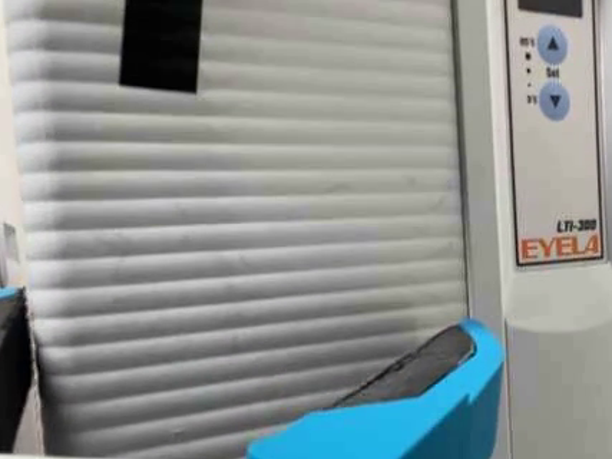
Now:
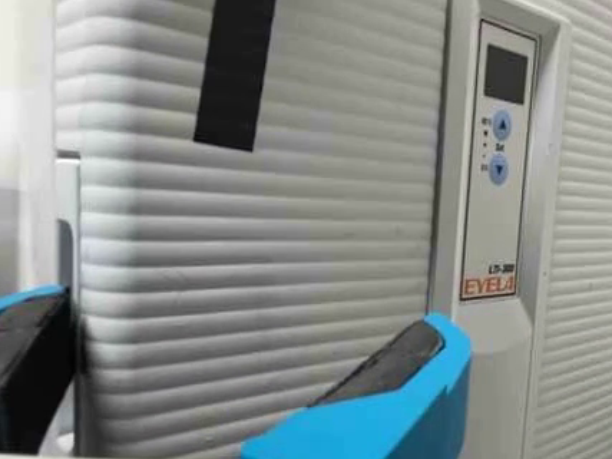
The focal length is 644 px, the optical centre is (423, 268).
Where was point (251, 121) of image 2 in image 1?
[192, 58]
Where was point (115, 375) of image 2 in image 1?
[57, 354]
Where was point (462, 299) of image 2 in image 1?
[519, 264]
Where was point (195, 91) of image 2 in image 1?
[117, 29]
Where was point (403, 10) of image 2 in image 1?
out of view
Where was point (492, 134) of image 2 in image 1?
[538, 56]
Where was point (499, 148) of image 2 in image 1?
[551, 74]
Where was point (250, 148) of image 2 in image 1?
[193, 89]
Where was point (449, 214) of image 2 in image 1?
[480, 156]
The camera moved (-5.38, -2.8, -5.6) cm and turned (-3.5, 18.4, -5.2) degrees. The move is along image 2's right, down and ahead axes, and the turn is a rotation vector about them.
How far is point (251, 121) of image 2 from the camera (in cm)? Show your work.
Same point in image 1: (192, 58)
Lens distortion: small
Without the rotation = (192, 58) rotated by (3.5, -18.4, 5.2) degrees = (-64, -68)
Disparity in x = -64 − 251 = -315 px
Pixels from centre = -64 − 423 = -487 px
Depth = (focal length × move right − pixels from centre × move ahead) ÷ disparity = (644 × (-5.38) − (-487) × (-5.6)) ÷ (-315) = (-3464.72 − 2727.2) ÷ (-315) = -6191.92 ÷ (-315) = 19.7 cm
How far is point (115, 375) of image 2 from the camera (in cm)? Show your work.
Same point in image 1: (57, 354)
Lens distortion: small
Without the rotation = (57, 354) rotated by (3.5, -18.4, 5.2) degrees = (-296, 279)
Disparity in x = -296 − 115 = -411 px
Pixels from centre = -296 − 423 = -719 px
Depth = (focal length × move right − pixels from centre × move ahead) ÷ disparity = (644 × (-5.38) − (-719) × (-5.6)) ÷ (-411) = (-3464.72 − 4026.4) ÷ (-411) = -7491.12 ÷ (-411) = 18.2 cm
